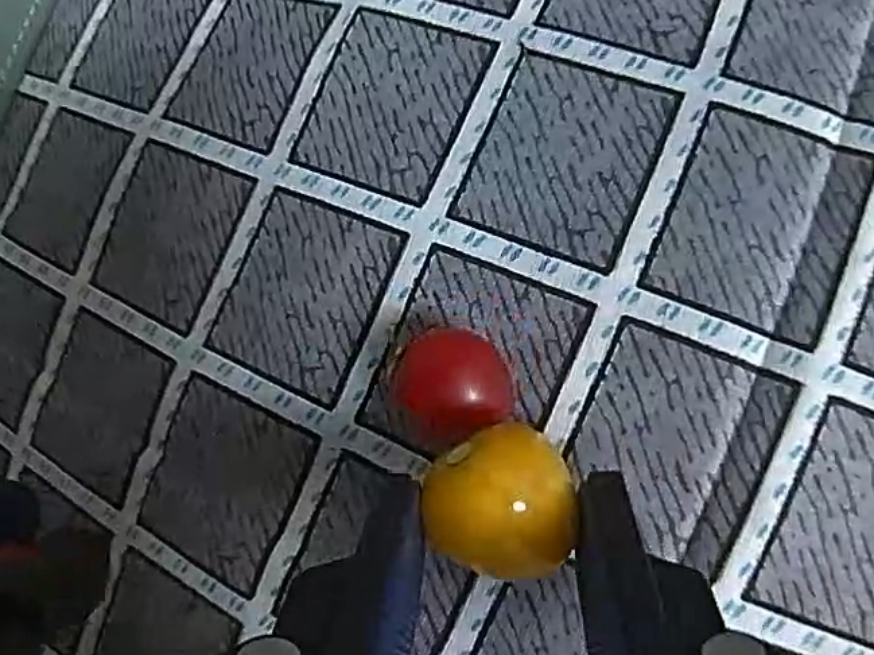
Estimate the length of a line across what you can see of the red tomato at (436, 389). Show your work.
Physical size ≈ 1.9 cm
Edges: (399, 408), (501, 357)
Size in the image = √((501 - 399)² + (408 - 357)²) = 114 px
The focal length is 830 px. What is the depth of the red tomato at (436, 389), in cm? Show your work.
Distance = focal length · physical size / size in the image = 830 · 1.9 / 114 = 13.8 cm
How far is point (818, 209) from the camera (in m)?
0.14
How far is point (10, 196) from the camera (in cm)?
19.8
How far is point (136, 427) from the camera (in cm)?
17.1
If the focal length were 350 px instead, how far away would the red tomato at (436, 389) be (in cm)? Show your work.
Distance = focal length · physical size / size in the image = 350 · 1.9 / 114 = 5.8 cm
